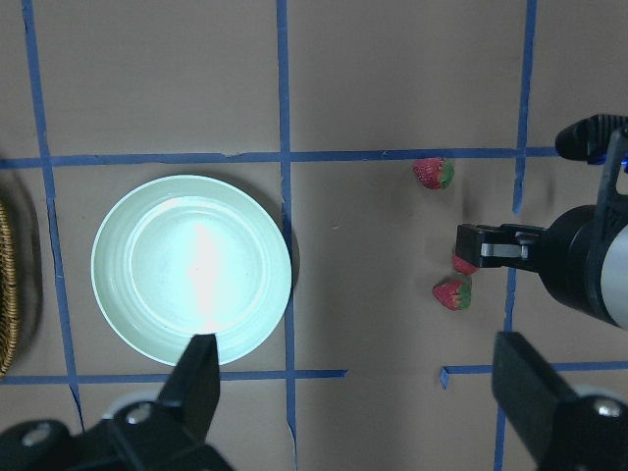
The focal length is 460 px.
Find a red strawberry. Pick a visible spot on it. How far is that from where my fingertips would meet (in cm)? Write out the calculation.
Where the fingertips would meet: pixel (354, 345), depth ≈ 15.9 cm
Red strawberry: pixel (435, 172), depth ≈ 43.4 cm
Forward = object depth − fingertip depth = 43.4 − 15.9 = 27.5 cm
Right of the fingertips ≈ 9.6 cm
Down from the fingertips ≈ -9.7 cm
Straight-line distance = √(forward² + right² + down²) = √(27.5² + 9.6² + (-9.7)²) = 30.7 cm
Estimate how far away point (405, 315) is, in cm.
49.5
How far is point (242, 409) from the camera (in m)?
0.51
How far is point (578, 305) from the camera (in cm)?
28.2
